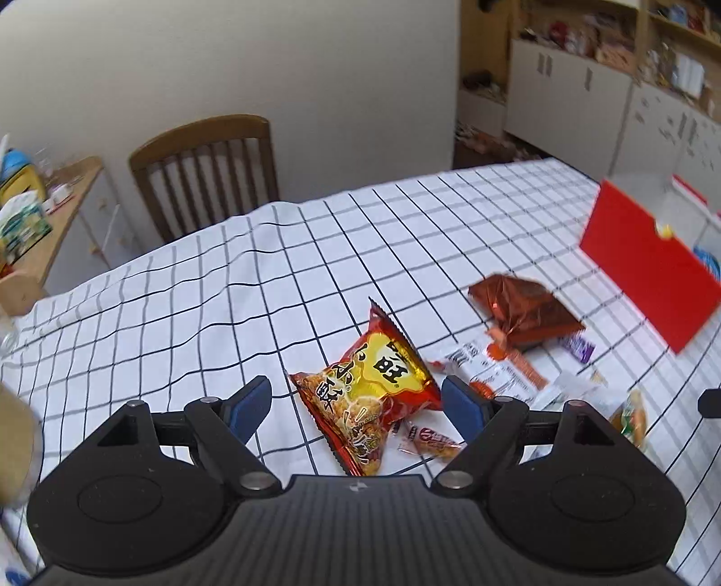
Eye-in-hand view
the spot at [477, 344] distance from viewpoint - 10.1 inches
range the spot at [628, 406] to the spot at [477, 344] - 5.8 inches
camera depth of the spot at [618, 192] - 11.5 inches
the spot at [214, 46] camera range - 26.7 inches
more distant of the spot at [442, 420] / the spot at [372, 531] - the spot at [442, 420]
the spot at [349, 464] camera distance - 8.0 inches
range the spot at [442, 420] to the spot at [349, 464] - 3.3 inches
